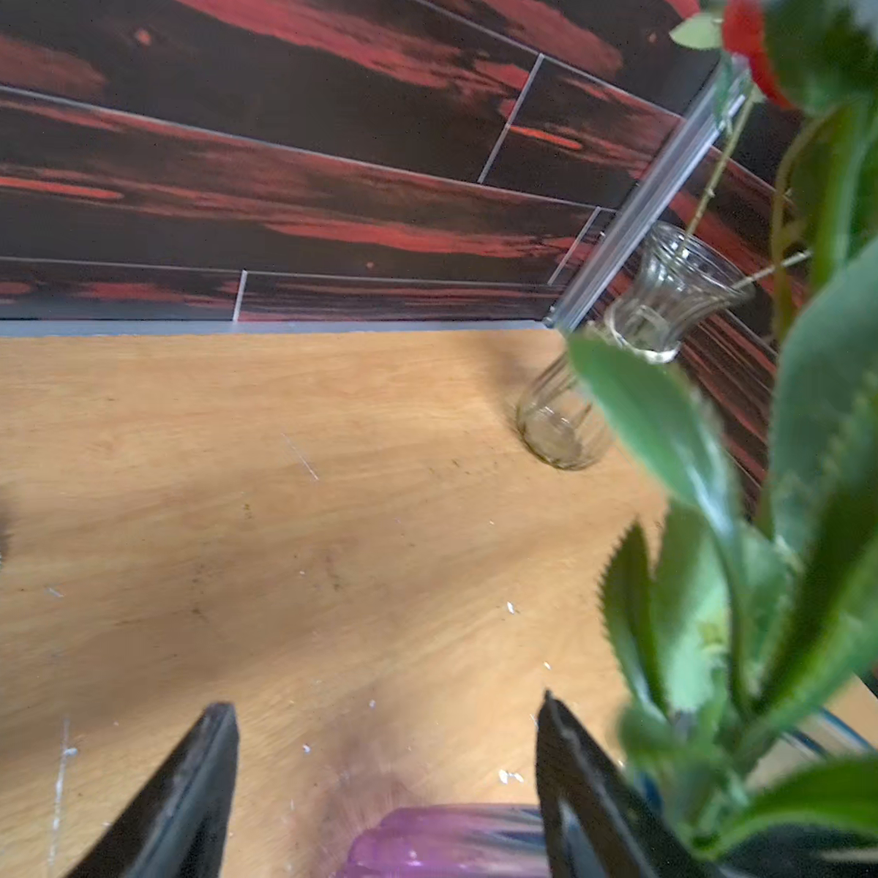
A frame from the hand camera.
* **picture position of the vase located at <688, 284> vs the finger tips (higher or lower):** Higher.
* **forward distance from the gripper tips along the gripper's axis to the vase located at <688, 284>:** 0.353 meters.
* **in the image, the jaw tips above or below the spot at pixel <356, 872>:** Above.
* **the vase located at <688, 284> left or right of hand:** Right.
